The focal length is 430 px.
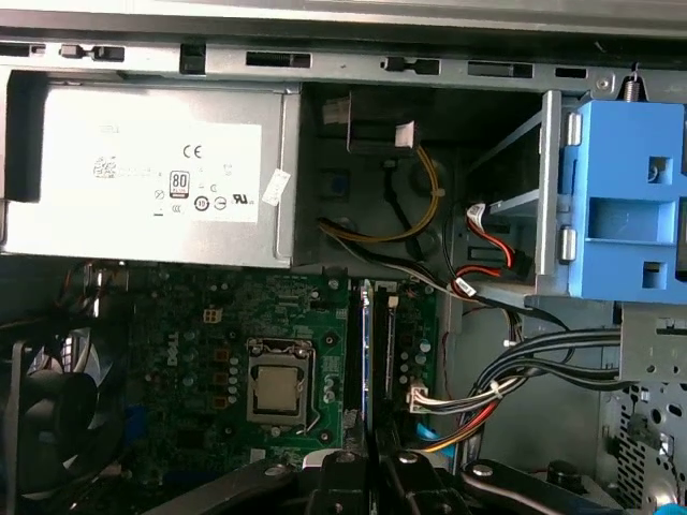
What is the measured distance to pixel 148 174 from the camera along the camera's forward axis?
18.6 cm

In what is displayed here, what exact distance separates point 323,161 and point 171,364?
0.20 meters

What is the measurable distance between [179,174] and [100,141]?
0.127 feet

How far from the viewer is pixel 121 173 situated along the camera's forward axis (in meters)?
0.19

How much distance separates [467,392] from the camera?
1.120 ft

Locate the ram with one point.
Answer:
(370, 354)

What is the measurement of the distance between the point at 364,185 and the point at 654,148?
0.653 ft

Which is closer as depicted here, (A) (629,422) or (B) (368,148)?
(B) (368,148)

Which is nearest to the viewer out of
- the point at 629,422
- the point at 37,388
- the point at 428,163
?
the point at 37,388

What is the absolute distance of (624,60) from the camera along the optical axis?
0.17 meters

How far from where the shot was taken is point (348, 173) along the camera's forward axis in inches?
13.26

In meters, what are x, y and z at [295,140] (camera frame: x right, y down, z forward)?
(-0.020, -0.054, 0.185)

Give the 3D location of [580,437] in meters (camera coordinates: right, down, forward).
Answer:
(0.196, 0.143, 0.347)

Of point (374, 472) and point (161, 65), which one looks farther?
point (161, 65)

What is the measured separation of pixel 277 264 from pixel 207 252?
0.03 metres

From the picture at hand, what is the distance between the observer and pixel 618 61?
0.570 ft

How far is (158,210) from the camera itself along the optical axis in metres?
0.19

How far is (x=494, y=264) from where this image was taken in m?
0.33
